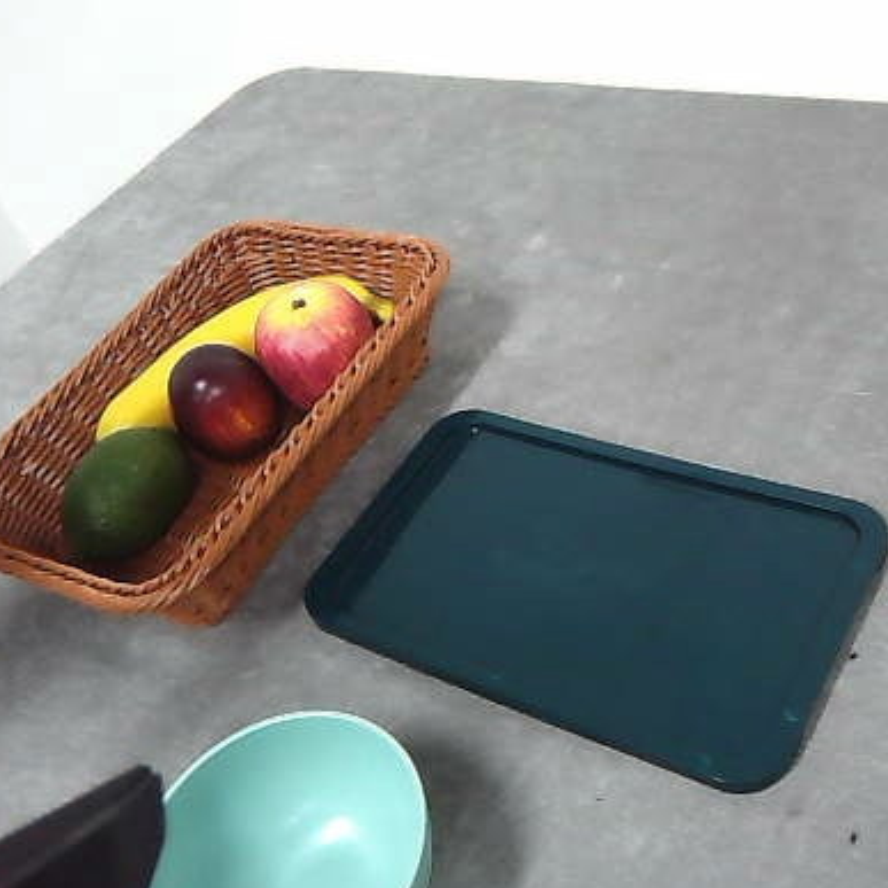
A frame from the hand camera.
In camera coordinates, the dark maroon fruit has a depth of 576 millimeters.
The red-orange apple is roughly 67 millimeters across.
The estimated length of the avocado is 81 millimeters.
To grasp the avocado, the gripper must open about 57 millimeters.
The straight-line distance between the dark green tray at (604, 588) and the banana at (159, 382) is 299 millimeters.
Between the wicker basket and the dark green tray, the more distant from the lens is the wicker basket.
